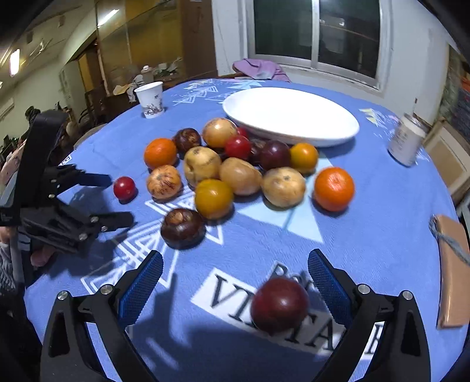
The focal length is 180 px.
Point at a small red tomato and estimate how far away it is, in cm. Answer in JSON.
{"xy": [237, 146], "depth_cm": 19.5}
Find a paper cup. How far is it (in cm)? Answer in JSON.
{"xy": [149, 94], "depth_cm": 33.8}
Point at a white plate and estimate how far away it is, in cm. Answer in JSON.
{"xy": [289, 115], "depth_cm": 32.5}
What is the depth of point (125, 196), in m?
0.19
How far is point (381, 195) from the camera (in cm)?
18.5
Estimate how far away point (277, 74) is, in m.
0.91
